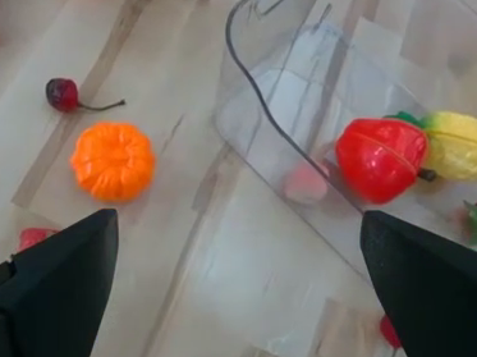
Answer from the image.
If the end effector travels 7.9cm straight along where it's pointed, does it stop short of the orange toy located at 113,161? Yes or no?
Yes.
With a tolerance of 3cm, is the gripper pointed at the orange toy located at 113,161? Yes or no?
No.
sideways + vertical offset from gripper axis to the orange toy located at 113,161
6.6cm left, then 3.4cm down.
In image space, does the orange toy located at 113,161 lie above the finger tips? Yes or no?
Yes.
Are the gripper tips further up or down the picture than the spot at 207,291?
Up.
